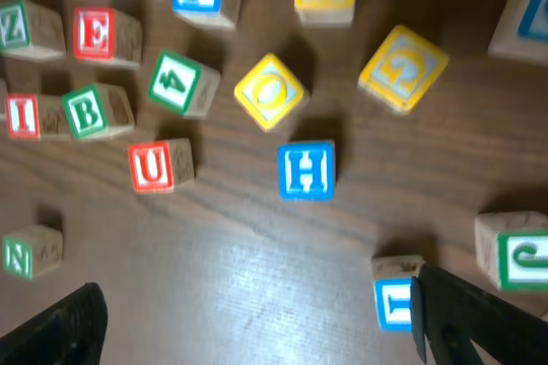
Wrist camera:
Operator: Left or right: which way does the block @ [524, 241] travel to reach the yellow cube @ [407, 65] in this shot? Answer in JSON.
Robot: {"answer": "left"}
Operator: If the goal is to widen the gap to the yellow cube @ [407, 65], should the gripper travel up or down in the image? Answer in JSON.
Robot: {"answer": "down"}
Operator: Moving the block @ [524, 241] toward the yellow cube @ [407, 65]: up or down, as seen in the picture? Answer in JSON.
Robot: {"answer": "up"}
